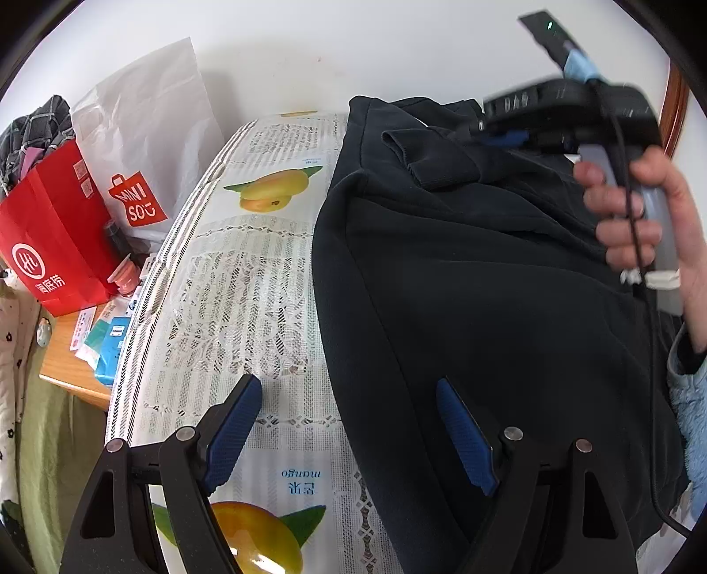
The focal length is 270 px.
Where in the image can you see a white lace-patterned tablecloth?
(248, 283)

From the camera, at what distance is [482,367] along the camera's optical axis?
11.7 centimetres

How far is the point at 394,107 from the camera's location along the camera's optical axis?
0.278 meters

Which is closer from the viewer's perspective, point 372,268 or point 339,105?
point 372,268

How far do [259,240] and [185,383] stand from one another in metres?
0.101

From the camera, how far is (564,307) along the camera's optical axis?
132mm

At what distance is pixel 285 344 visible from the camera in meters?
0.132

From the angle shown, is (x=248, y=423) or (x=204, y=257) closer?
(x=248, y=423)

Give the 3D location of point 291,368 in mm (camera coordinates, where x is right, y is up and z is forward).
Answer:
(-27, -30, 125)

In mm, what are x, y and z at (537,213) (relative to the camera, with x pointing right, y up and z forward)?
(162, 80, 183)

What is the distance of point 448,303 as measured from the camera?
13.5cm

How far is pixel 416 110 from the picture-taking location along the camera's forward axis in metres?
0.307

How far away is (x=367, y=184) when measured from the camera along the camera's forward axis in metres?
0.177

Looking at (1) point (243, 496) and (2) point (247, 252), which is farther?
(2) point (247, 252)

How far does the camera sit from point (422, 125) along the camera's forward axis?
0.826 ft

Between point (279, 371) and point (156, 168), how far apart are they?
0.342 m

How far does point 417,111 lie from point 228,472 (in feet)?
1.412

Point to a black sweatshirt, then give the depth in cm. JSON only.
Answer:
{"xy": [464, 309], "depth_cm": 13.2}

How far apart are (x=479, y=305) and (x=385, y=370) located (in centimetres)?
6.4
